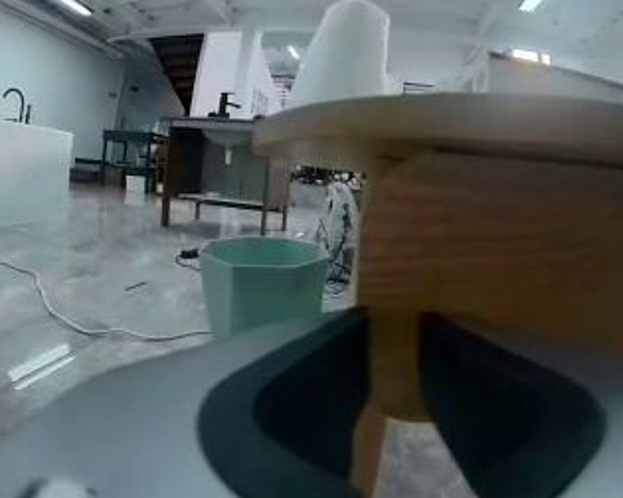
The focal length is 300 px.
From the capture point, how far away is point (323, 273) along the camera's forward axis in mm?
531

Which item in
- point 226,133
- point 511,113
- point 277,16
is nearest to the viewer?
point 511,113

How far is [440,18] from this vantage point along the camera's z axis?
3.093 meters

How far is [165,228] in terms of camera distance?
6.839 feet

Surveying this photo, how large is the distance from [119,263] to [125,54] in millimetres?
5564

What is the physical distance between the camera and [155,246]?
1612 mm

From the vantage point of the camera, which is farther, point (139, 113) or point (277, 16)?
point (139, 113)

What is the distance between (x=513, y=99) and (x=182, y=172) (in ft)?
7.721

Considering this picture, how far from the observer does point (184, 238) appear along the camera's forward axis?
6.115ft

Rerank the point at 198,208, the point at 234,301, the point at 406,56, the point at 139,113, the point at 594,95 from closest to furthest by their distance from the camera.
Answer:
1. the point at 594,95
2. the point at 234,301
3. the point at 198,208
4. the point at 406,56
5. the point at 139,113

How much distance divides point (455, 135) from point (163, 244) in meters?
1.809

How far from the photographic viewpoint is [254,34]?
12.333ft

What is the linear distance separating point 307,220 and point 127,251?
5.955ft

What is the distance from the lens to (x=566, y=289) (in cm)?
7.9

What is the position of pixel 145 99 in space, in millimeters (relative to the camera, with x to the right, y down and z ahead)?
(-3133, -2465, 4853)

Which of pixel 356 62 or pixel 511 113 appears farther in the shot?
pixel 356 62

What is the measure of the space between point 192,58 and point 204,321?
516.9 cm

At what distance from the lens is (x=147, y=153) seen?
4004 millimetres

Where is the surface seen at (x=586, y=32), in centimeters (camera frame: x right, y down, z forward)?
(387.3, -296.1, 233.6)

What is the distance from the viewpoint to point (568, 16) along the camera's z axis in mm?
2177

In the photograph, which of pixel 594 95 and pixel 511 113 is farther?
pixel 594 95

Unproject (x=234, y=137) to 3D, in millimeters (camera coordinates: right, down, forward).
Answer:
(-547, -729, 1963)

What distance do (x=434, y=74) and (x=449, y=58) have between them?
399 mm
